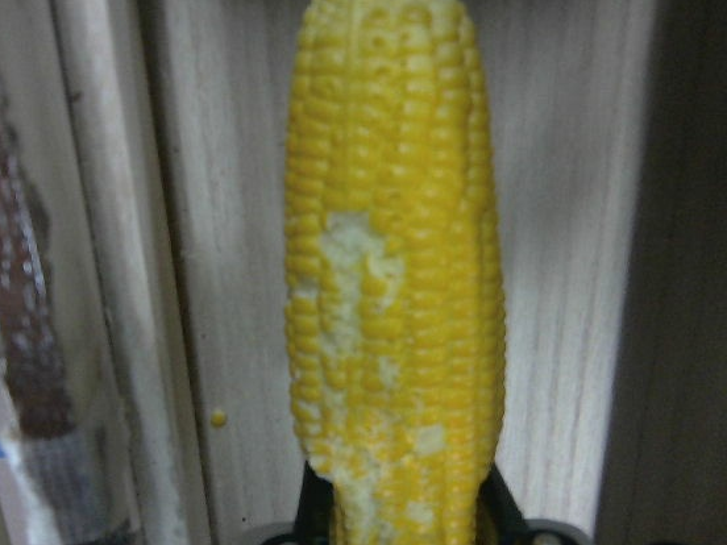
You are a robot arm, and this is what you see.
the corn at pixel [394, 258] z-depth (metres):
0.11
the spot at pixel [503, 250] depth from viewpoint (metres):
0.18
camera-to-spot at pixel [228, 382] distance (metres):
0.17
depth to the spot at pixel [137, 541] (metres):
0.13
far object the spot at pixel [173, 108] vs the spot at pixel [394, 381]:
spot at pixel [173, 108]
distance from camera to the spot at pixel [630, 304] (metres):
0.19
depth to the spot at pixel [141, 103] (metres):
0.13
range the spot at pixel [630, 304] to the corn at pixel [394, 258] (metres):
0.11
